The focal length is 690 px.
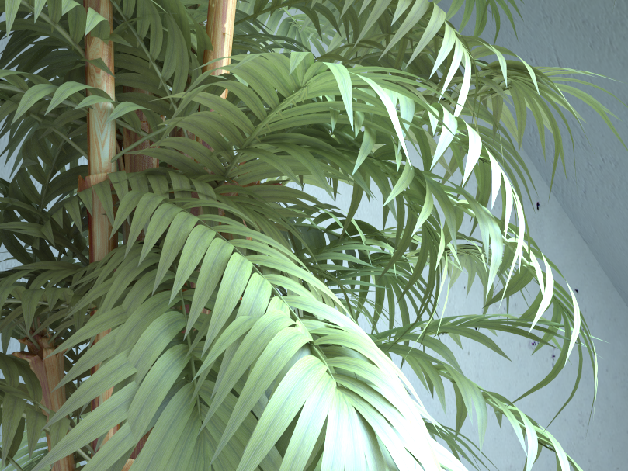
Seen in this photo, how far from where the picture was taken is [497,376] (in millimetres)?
1836

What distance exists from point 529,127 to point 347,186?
1.63ft

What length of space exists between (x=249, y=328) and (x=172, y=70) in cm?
30

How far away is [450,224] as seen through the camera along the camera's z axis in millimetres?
501

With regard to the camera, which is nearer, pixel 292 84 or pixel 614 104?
pixel 292 84

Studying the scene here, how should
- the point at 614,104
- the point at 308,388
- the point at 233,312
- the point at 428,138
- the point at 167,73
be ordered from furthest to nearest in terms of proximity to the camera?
the point at 614,104
the point at 428,138
the point at 167,73
the point at 233,312
the point at 308,388

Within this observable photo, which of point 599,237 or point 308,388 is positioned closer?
point 308,388

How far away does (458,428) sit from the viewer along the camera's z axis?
2.30 ft

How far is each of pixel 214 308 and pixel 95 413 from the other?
0.27ft

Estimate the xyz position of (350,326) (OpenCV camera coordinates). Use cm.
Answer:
(2, 5, 40)

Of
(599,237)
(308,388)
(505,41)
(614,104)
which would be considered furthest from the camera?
(599,237)

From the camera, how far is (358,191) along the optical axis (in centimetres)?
61

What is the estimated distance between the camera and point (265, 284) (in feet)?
1.31

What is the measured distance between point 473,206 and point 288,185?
48.6 inches

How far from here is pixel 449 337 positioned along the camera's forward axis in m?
1.81

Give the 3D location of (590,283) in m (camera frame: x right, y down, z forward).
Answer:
(0.76, 0.13, 1.91)

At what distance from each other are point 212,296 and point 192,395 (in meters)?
0.08

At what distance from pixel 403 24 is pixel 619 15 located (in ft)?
3.10

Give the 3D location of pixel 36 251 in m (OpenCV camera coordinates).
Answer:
(-0.24, 0.01, 0.60)

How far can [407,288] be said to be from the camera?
0.61 meters

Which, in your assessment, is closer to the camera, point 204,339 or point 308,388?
point 308,388

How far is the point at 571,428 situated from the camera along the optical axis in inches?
73.9

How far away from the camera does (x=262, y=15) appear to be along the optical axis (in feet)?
3.28
